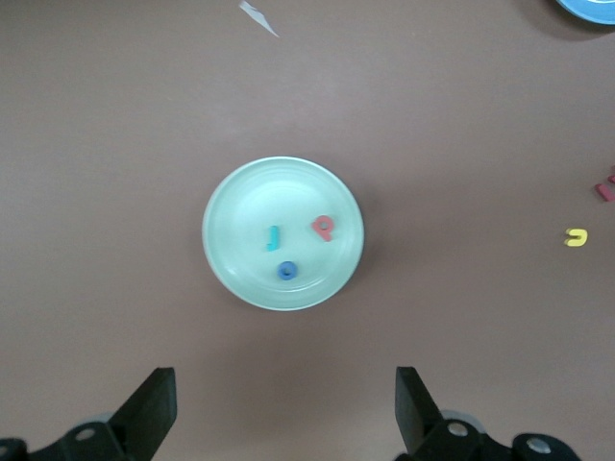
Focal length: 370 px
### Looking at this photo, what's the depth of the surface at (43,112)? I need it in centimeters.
The surface at (43,112) sits about 45.0 cm away.

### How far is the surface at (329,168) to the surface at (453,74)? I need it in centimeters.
The distance is about 18.7 cm.

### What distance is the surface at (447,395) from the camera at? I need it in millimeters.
It's about 541 mm away.

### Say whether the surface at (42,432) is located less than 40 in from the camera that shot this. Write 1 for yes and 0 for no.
1

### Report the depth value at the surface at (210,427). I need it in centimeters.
54.7 cm, roughly.

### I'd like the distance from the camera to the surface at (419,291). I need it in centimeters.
About 50.6 cm from the camera.

